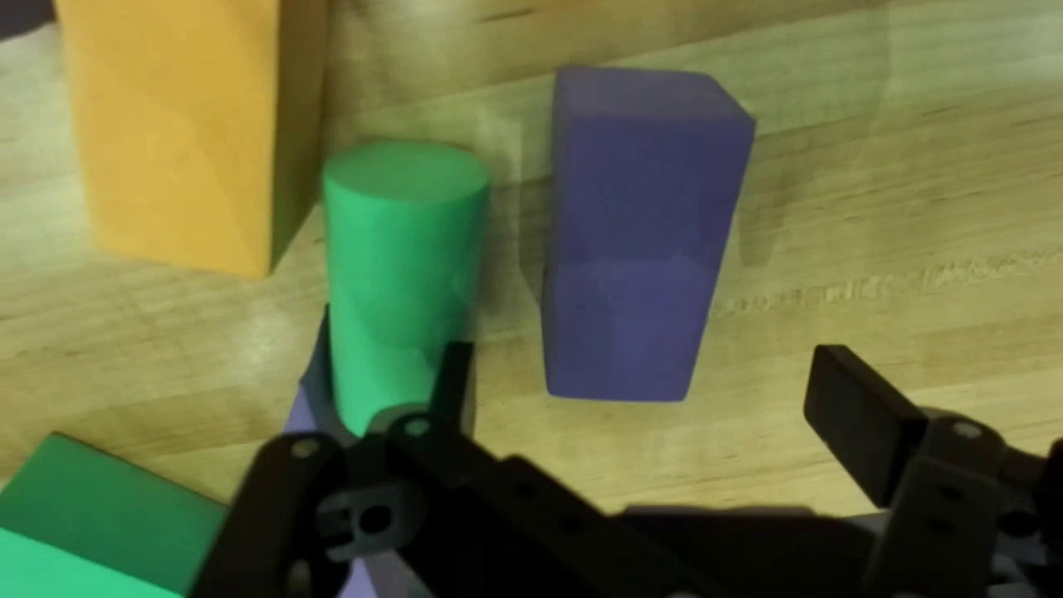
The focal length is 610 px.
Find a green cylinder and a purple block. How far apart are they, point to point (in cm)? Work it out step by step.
Green cylinder: pixel (402, 274), depth ≈ 13.5 cm
Purple block: pixel (639, 242), depth ≈ 12.8 cm
Difference across the image ≈ 5.2 cm
Depth difference = 13.5 - 12.8 = 0.7 cm
Total distance = √(difference across the image² + depth difference²) = √(5.2² + 0.7²) = 5.2 cm
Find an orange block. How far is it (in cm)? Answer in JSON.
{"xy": [175, 125], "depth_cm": 11.5}
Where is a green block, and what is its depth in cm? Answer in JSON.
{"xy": [91, 524], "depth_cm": 19.3}
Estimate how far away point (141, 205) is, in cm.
12.3
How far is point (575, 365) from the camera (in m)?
0.147
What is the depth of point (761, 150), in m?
0.162
